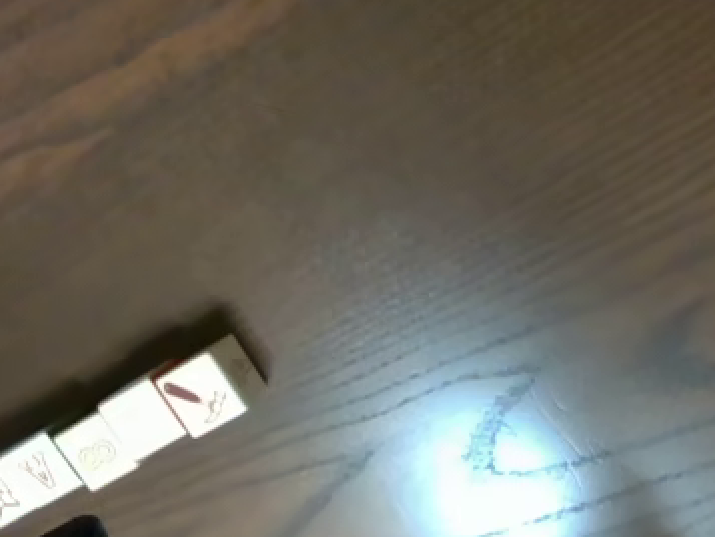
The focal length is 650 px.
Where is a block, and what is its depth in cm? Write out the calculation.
Location: (93, 447)
Edge pixels: (76, 423), (114, 480)
Span in the image = √((114 - 76)² + (480 - 423)²) = 69 px
Physical span ≈ 3.0 cm
Depth = focal length · physical span / span in the image = 650 · 3.0 / 69 = 28.3 cm
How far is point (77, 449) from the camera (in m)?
0.29
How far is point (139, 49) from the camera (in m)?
0.27
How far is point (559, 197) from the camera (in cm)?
26.7
